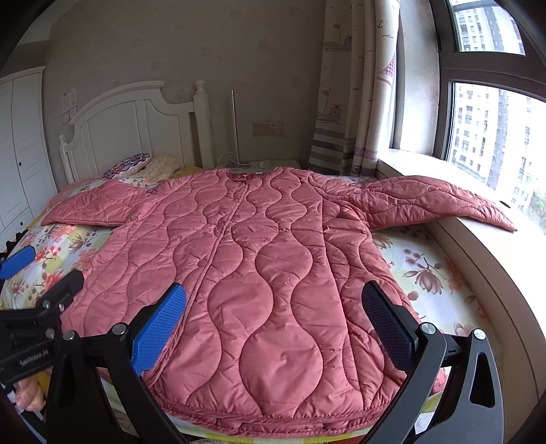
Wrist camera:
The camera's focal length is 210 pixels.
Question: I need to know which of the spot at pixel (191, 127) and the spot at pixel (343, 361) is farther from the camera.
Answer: The spot at pixel (191, 127)

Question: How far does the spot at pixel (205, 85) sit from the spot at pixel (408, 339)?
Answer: About 1410mm

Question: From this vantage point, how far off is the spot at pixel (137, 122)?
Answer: About 1088mm

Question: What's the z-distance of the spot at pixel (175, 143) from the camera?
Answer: About 1190mm

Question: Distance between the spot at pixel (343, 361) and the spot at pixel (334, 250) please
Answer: About 137mm

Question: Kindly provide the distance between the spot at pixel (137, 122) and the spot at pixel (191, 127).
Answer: About 445mm

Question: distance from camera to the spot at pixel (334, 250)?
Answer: About 255mm

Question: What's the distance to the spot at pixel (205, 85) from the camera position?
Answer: About 1031mm

